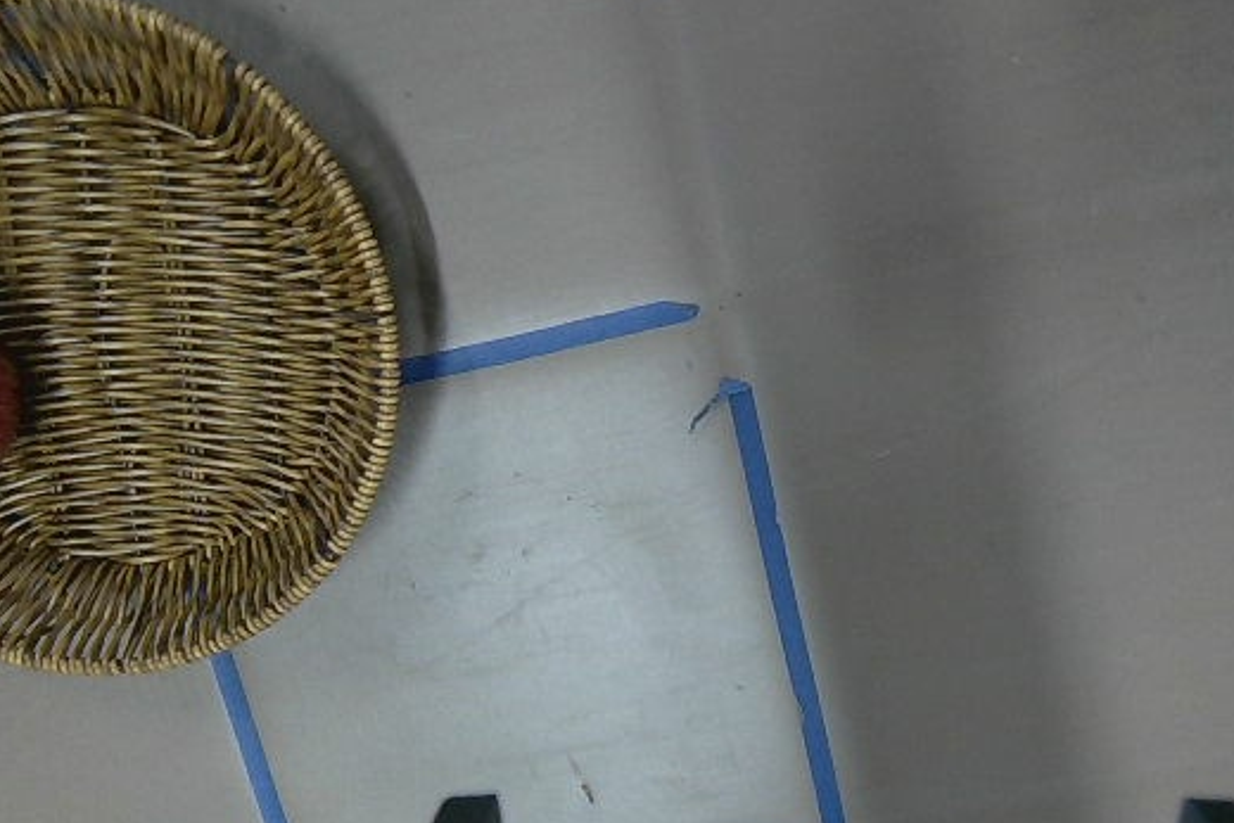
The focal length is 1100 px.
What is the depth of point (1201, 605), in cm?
44.5
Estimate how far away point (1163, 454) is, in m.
0.433
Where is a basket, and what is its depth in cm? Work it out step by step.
Position in the image: (174, 323)
Edges: (180, 22), (180, 665)
Span in the image = 665 - 22 = 643 px
True span: about 22.9 cm
Depth = focal length * true span / span in the image = 1100 * 22.9 / 643 = 39.2 cm
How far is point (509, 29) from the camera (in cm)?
40.1
